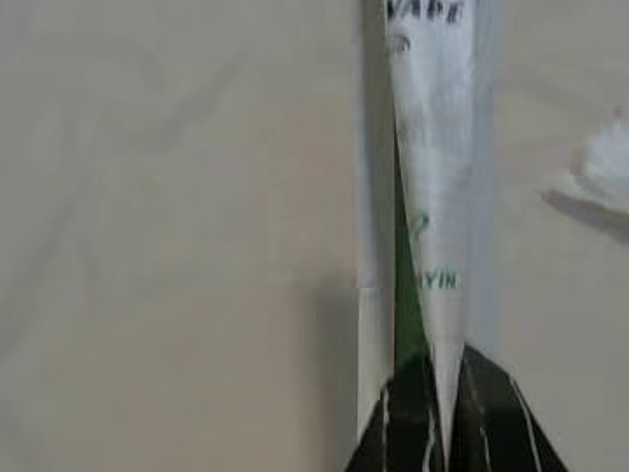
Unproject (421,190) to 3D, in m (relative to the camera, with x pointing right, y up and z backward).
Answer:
(0.015, 0.006, -0.100)

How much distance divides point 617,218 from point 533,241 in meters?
0.033

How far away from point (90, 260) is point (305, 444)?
12.4 centimetres

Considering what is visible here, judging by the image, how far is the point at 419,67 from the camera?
0.108 m

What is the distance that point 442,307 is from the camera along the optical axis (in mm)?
93

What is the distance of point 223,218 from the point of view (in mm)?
301

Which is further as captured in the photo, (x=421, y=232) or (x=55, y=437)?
(x=55, y=437)

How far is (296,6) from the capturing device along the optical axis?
14.65 inches

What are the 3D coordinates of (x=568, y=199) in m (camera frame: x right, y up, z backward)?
(0.098, 0.014, -0.268)

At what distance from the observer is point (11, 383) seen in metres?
0.275

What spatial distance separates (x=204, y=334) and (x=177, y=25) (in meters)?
0.186

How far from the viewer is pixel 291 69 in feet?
1.134

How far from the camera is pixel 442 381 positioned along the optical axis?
0.296ft

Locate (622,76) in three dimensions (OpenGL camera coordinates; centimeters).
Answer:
(13.3, 6.9, -29.8)

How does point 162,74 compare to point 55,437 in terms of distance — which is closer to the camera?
point 55,437

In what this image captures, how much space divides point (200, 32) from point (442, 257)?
1.010 feet

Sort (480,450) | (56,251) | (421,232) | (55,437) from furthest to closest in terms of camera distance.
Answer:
(56,251), (55,437), (421,232), (480,450)

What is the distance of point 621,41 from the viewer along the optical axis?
312 mm

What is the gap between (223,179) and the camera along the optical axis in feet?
1.030

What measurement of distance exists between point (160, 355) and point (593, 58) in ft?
0.723

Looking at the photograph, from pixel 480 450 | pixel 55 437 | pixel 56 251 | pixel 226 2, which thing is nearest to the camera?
pixel 480 450

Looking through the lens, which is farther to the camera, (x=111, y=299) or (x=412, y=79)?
(x=111, y=299)

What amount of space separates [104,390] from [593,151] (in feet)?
0.674
